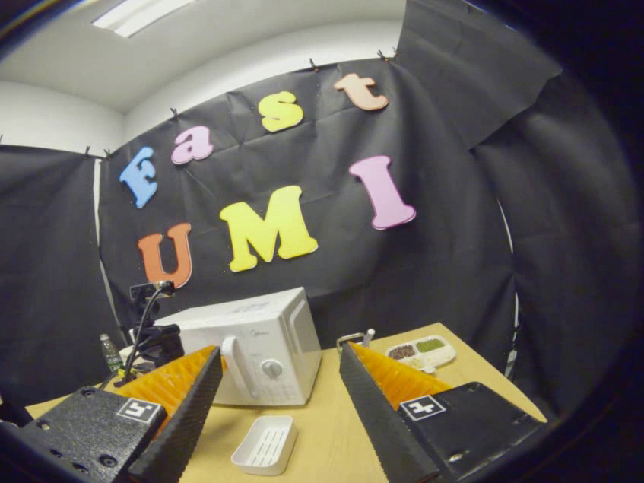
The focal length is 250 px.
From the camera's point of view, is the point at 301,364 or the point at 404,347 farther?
the point at 404,347

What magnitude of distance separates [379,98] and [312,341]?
1.101 meters

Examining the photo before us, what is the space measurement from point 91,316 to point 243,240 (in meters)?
0.916

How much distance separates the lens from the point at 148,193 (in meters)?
0.976

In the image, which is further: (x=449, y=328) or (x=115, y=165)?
(x=115, y=165)

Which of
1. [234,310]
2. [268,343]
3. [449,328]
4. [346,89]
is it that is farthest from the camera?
[346,89]

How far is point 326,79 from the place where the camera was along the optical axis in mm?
962

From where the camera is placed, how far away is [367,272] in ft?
2.789

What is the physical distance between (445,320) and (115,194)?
1.768 metres

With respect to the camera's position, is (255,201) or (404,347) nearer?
(404,347)

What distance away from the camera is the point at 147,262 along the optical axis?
0.945 m

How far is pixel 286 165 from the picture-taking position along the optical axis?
0.947 m

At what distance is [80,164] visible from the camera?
0.852 metres

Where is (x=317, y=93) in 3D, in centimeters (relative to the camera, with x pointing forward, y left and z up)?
(96.3, -2.1, 79.0)

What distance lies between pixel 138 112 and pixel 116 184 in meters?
1.250

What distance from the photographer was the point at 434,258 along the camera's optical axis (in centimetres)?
82.1

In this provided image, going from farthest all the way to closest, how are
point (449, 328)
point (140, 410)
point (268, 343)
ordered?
1. point (449, 328)
2. point (268, 343)
3. point (140, 410)

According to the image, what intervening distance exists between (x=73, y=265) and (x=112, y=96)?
1989 mm

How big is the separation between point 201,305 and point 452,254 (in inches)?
40.20

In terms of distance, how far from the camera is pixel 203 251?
0.937m

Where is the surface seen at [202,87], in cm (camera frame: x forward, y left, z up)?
(141.3, 85.0, 142.8)

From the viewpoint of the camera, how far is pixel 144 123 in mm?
1479

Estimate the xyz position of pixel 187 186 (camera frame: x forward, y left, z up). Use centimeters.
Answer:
(97.5, 60.5, 29.8)
